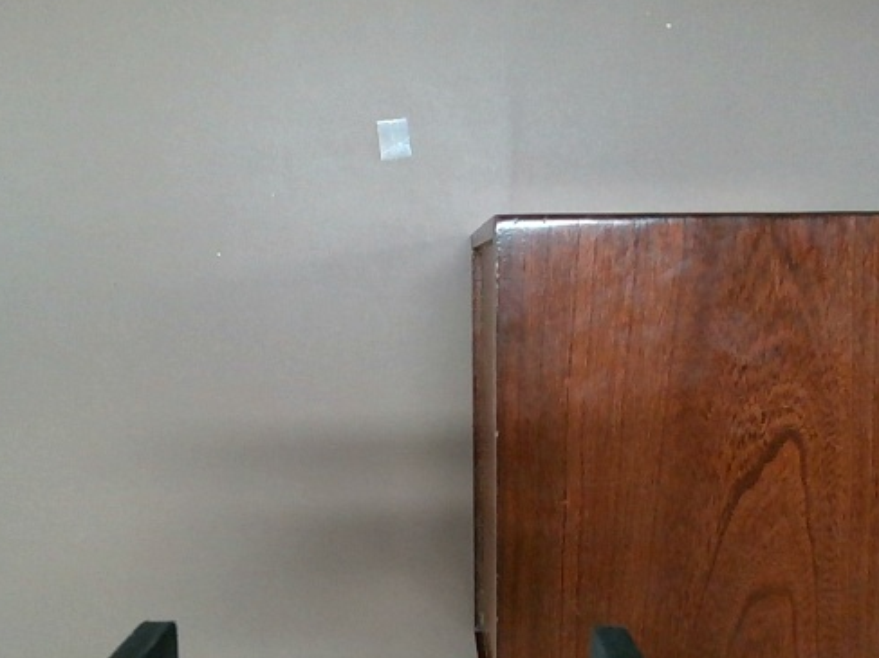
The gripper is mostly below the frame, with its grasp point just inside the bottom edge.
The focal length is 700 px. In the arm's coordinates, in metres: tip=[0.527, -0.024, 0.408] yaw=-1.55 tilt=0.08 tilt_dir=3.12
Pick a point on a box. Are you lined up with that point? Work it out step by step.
Box: pixel (731, 498)
Spot straight below the gripper: (419, 366)
Gap right in the picture ≈ 0.172 m
Gap up in the picture ≈ -0.044 m
Picture right, in the arm's axes = (cos(yaw), sin(yaw)) = (cos(-1.55), sin(-1.55)) = (0.021, -1.000)
Picture up, in the arm's axes = (-sin(yaw), cos(yaw)) = (1.000, 0.021)
Move = gap right × picture right + gap up × picture up = 0.172 × (0.021, -1.000) + (-0.044) × (1.000, 0.021) = (-0.040, -0.173) m
Target = tip + move = (0.527, -0.024) + (-0.040, -0.173) = (0.487, -0.197) m
Length of the move = √((-0.040)² + (-0.173)²) = 0.178 m
Lined up (within 0.02 m)? 0.178 ≥ 0.02, so no
